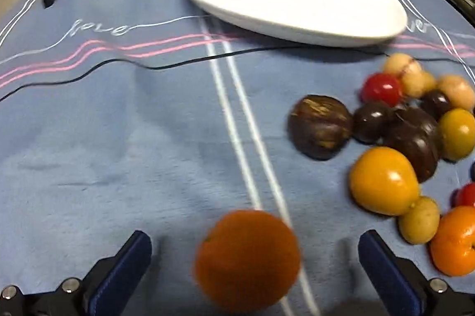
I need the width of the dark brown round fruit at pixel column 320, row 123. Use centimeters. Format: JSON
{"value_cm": 3.9}
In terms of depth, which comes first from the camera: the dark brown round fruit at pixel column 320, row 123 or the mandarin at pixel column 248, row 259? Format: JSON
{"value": "mandarin"}
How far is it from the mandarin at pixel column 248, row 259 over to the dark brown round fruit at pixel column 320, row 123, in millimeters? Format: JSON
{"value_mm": 89}
